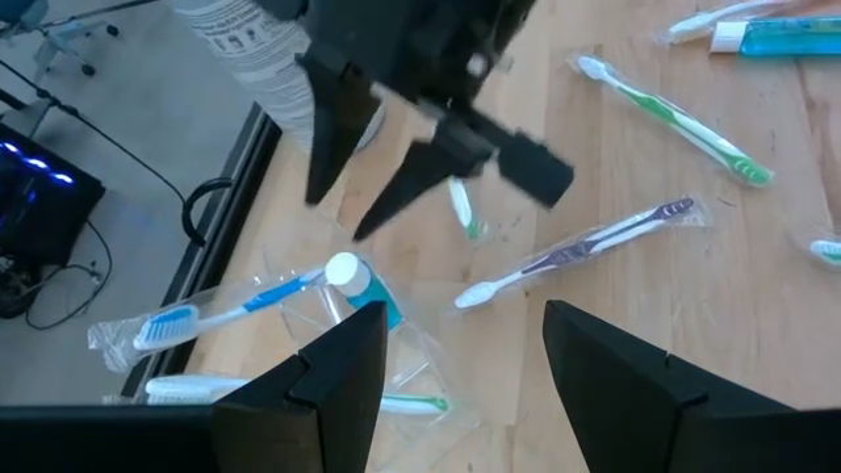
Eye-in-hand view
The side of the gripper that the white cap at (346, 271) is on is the left.
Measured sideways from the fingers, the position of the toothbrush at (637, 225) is 14.4 cm right.
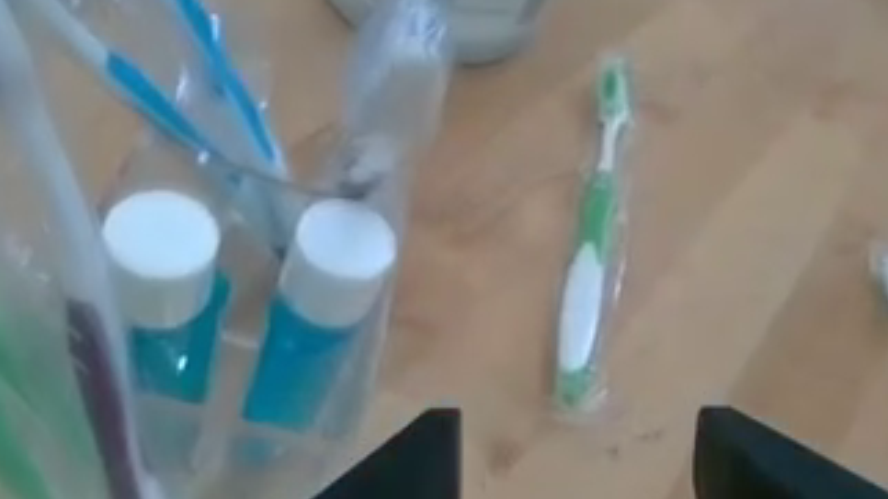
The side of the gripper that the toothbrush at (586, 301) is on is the right.
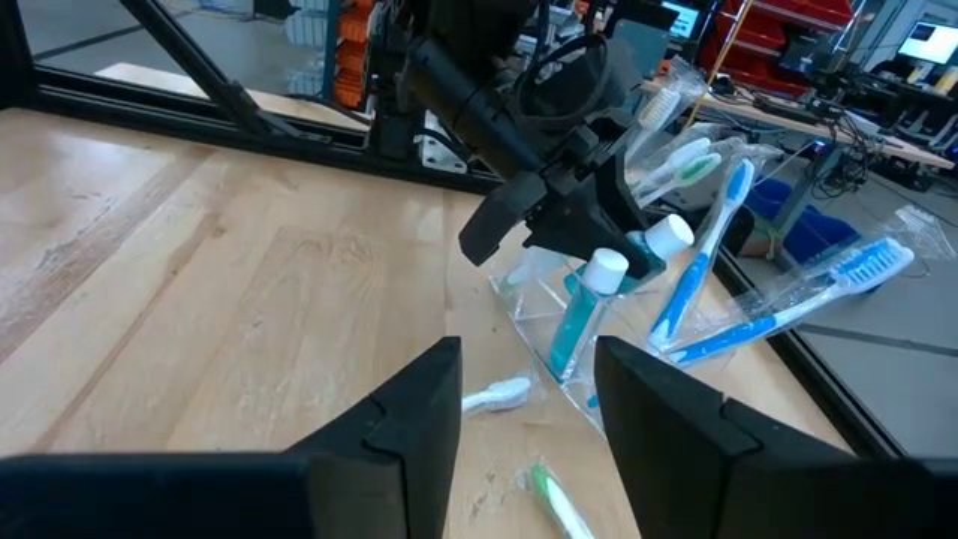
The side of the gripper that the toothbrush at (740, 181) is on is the right.
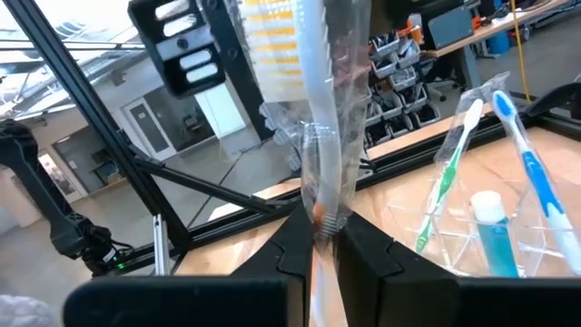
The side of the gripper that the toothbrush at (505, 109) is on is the right.
